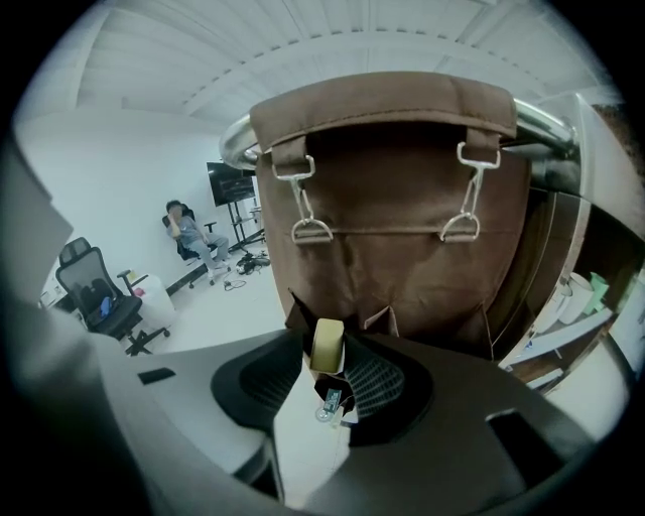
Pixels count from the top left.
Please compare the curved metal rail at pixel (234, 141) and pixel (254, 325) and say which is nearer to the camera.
the curved metal rail at pixel (234, 141)
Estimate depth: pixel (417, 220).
~3.8 inches
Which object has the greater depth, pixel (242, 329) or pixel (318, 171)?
pixel (242, 329)
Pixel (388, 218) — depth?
~4.0 inches
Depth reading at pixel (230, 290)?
~75.6 inches
